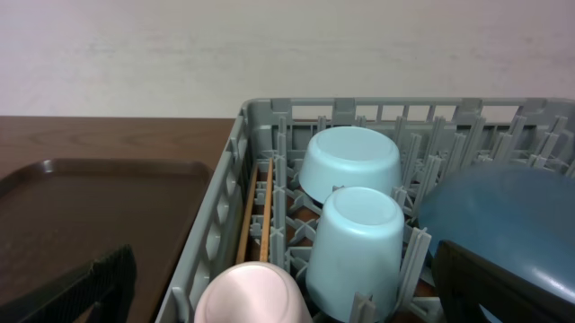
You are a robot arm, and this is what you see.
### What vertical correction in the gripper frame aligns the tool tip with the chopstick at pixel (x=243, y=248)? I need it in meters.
down: 0.133 meters

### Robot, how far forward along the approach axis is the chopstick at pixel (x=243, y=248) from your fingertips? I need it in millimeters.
160 millimeters

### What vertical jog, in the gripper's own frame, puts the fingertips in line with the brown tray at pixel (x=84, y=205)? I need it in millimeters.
down: 137 millimeters

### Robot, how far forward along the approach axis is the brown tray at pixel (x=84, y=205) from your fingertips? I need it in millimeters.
239 millimeters

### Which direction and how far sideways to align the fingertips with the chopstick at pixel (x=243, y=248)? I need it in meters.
left: 0.044 meters

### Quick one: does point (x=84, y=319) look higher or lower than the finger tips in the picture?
lower

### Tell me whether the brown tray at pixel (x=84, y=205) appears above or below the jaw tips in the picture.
above

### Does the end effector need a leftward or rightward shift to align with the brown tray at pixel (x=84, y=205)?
left

